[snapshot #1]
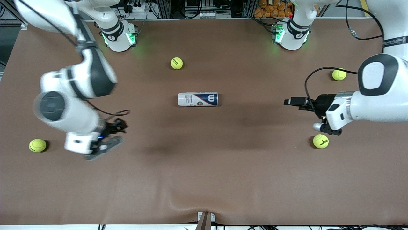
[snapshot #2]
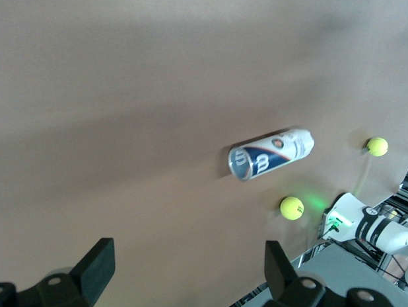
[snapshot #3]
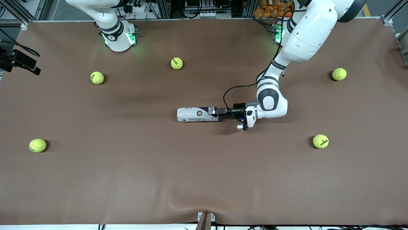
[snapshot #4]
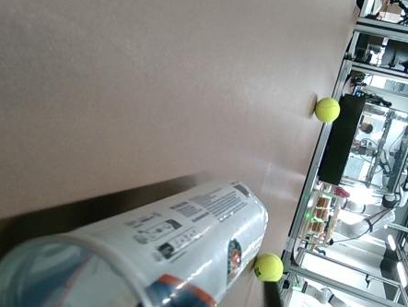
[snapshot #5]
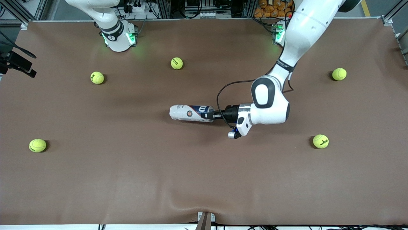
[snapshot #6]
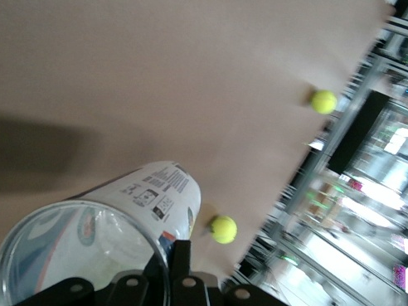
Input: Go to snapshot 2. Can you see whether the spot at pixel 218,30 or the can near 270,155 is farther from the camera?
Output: the can near 270,155
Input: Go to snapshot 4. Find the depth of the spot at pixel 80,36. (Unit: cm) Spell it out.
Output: fifteen centimetres
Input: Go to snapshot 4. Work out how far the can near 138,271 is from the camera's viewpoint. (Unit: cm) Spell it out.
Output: thirteen centimetres
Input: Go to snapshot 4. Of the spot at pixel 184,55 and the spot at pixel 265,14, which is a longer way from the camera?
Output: the spot at pixel 265,14
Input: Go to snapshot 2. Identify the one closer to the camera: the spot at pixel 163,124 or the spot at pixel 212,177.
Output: the spot at pixel 163,124
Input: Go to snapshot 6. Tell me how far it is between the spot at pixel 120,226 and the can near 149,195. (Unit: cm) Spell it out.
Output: six centimetres
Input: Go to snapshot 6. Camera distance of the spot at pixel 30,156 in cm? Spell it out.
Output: twenty-nine centimetres
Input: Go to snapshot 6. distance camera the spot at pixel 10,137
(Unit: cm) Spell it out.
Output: twenty-six centimetres
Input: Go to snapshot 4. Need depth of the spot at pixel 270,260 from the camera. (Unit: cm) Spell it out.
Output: seventy-eight centimetres
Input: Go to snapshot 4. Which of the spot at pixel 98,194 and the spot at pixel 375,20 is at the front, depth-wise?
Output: the spot at pixel 98,194
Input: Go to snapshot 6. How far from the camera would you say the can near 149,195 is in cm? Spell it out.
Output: seventeen centimetres
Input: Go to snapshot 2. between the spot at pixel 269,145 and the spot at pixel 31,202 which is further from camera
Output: the spot at pixel 269,145
